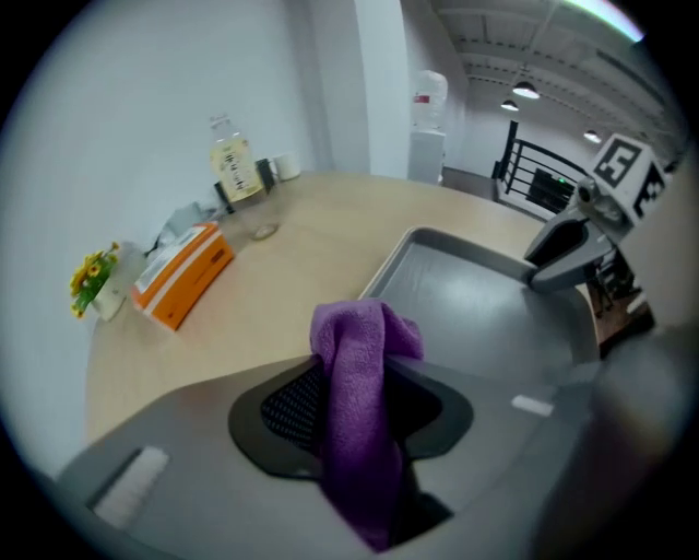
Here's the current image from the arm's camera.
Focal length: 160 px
Q: How long would a straight line from point (x=235, y=260) to point (x=433, y=273) be? (in millimetres)
A: 301
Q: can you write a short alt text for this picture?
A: a fisheye view of a gripper holding a purple cloth near a grey tray on a light wooden table.
Q: what is distance of point (x=235, y=260) to the camera
(in millimetres)
A: 251
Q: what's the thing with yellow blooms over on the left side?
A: it's a small bunch of yellow flowers in a white pot.
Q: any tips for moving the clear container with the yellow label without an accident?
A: grip it firmly around the middle and keep it upright so it doesn't tip over or break.
Q: In this photo, does point (x=433, y=273) lie less than 100 mm from the point the shot was taken from?
A: No.
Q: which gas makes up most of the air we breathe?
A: nitrogen
Q: the depth at the cloth at (x=351, y=339)? (in millimetres)
A: 84
